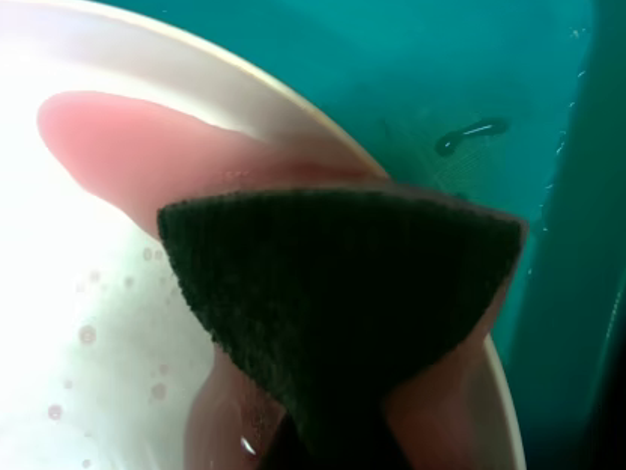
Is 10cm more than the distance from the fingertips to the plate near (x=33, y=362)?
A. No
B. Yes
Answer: B.
